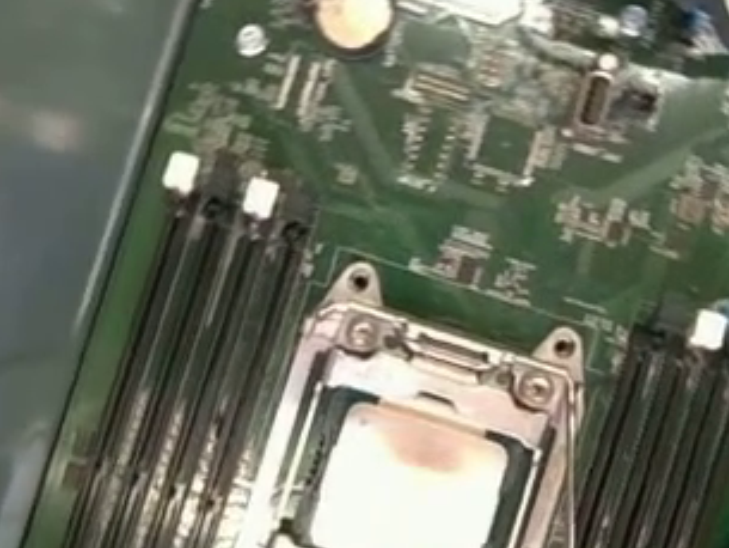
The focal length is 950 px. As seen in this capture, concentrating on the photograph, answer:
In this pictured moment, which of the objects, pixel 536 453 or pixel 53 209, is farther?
pixel 536 453

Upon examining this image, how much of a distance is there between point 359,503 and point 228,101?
109 mm

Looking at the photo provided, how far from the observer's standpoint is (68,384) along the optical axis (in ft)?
0.815

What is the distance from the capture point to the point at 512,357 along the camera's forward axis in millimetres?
243

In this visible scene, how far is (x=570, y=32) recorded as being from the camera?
0.249 m

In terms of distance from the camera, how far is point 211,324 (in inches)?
9.68

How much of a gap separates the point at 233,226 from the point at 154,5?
0.058 metres

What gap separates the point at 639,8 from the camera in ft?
0.811

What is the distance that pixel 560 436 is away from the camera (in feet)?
0.806

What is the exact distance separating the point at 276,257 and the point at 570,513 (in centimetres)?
10.0

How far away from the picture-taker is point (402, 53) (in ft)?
0.815

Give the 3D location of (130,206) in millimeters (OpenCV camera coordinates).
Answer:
(-61, -18, 247)

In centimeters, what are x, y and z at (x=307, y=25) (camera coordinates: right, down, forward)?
(-1.5, -6.5, 24.8)

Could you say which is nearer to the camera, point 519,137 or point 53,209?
point 53,209

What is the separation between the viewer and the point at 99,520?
0.246 meters

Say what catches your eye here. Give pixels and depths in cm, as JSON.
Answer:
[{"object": "silver frame cpu cover", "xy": [538, 465], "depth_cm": 24.4}, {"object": "silver-grey cpu cover", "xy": [443, 362], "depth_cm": 24.2}, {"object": "circuit board", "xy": [562, 175], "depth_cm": 24.8}, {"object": "pale square cpu", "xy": [407, 479], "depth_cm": 24.0}]

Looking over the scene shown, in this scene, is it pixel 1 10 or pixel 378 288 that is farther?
pixel 378 288

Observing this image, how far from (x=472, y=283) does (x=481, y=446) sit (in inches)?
1.64
